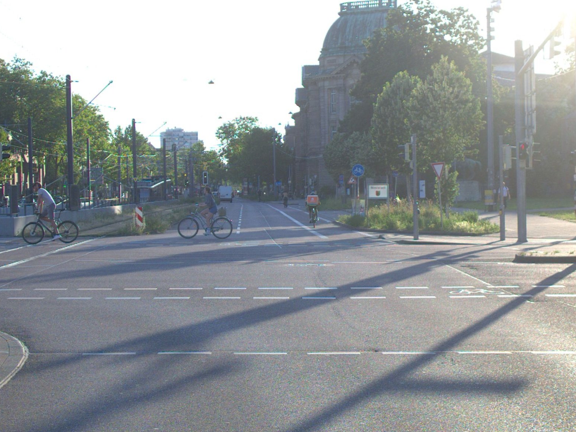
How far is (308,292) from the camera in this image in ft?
63.8

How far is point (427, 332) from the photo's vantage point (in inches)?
551

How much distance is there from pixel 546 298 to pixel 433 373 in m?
7.61

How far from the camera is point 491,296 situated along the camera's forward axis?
18375 mm

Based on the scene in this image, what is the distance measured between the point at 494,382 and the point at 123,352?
3.71 metres

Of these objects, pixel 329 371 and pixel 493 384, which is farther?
pixel 329 371

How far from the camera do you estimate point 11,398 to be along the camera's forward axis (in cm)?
943

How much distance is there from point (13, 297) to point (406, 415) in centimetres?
1097

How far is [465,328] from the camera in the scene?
14343mm

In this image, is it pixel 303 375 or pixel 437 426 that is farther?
pixel 303 375

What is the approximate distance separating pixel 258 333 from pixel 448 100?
43.1m

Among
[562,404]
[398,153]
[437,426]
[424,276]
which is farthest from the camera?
[398,153]

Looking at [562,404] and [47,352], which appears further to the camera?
[47,352]

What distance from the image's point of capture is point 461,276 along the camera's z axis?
73.5 ft

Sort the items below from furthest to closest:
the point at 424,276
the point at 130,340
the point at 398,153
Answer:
the point at 398,153 → the point at 424,276 → the point at 130,340

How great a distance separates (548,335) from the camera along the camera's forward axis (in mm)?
13827

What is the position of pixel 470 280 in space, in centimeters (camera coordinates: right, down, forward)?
(309, 109, 2152)

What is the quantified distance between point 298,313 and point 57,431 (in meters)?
8.09

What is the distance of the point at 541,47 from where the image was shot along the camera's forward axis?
3985 centimetres

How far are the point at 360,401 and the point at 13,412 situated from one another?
2.50 meters

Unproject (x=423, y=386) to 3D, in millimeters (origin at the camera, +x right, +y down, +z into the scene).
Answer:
(1087, 1360, 10183)

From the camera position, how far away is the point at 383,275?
23.0m

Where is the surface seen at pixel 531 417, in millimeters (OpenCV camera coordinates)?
(1640, 1349, 8579)
